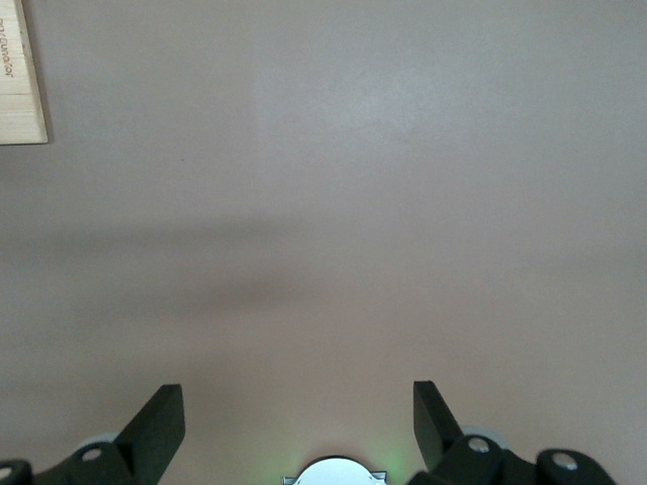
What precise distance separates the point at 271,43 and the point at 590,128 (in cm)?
47.9

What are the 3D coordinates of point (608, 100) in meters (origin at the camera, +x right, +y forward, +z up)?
(0.411, 0.564, 0.209)

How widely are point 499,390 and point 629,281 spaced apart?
27.4 centimetres

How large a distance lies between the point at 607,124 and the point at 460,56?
0.245 meters

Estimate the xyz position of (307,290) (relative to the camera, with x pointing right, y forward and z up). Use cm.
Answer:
(-2.8, 61.3, -7.3)

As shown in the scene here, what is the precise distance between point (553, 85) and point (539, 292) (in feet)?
1.034

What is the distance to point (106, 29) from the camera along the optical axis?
0.521 m

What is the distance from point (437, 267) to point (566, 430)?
396 millimetres

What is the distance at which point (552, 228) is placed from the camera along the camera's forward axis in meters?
0.605

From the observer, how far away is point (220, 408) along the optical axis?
2.147 feet

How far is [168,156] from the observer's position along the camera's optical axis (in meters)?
0.561

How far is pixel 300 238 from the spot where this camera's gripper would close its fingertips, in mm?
437

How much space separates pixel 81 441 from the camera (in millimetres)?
657

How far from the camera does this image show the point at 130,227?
58.2 centimetres

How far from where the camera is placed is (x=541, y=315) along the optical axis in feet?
2.088

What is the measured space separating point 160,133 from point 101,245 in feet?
0.628

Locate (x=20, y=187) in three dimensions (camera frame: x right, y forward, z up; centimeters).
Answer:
(-44.3, 56.2, 8.2)

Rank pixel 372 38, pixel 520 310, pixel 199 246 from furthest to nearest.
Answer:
pixel 520 310, pixel 199 246, pixel 372 38

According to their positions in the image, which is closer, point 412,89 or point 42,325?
point 412,89

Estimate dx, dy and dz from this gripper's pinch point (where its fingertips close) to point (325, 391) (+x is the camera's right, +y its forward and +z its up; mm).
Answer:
(9, 490, -187)

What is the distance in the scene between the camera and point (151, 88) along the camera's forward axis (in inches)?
21.26

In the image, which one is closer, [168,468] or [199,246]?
[199,246]

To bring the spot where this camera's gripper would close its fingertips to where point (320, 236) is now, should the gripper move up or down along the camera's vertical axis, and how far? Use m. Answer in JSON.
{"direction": "up", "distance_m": 0.071}

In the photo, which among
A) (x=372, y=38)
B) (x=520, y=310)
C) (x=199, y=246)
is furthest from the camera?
(x=520, y=310)

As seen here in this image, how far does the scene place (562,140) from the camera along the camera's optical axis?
1.888 ft

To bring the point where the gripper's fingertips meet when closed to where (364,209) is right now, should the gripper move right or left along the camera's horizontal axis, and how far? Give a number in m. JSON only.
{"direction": "right", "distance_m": 0.068}
